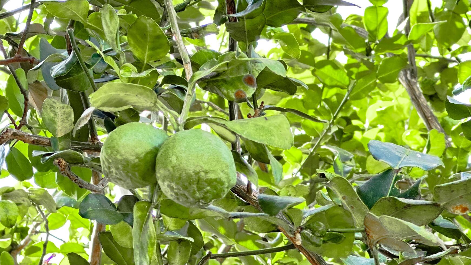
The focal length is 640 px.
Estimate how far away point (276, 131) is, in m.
0.386
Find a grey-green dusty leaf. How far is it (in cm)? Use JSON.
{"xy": [395, 232], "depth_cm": 43.3}
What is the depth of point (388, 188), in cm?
49.4
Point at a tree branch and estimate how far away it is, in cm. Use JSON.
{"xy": [78, 179], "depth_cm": 49.1}
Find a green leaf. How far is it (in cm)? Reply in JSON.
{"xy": [401, 156], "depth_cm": 49.8}
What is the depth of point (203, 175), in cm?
38.7
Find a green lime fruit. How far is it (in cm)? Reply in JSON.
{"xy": [195, 168], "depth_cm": 38.6}
